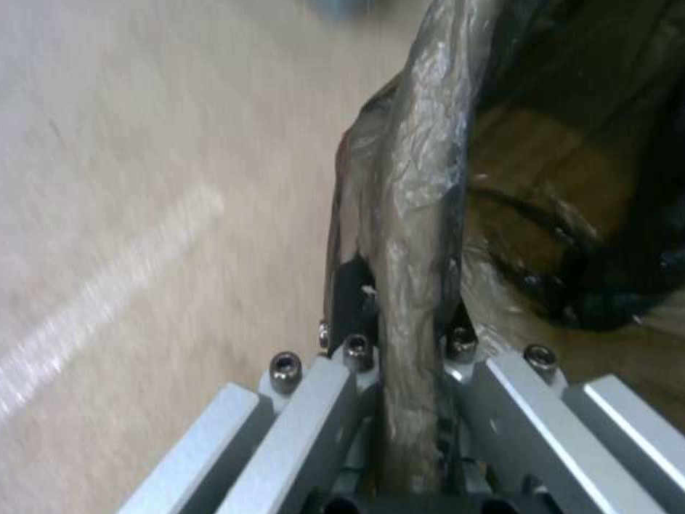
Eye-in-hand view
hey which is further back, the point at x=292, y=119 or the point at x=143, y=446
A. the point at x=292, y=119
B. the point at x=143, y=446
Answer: A
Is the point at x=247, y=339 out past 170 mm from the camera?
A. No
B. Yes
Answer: B
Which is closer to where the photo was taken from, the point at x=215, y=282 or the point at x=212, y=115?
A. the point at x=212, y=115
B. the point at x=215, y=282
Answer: B
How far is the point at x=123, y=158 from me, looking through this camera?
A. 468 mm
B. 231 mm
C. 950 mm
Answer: A
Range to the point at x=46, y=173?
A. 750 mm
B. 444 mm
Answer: B
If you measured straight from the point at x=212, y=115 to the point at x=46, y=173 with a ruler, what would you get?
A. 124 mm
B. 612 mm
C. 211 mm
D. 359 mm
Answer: C
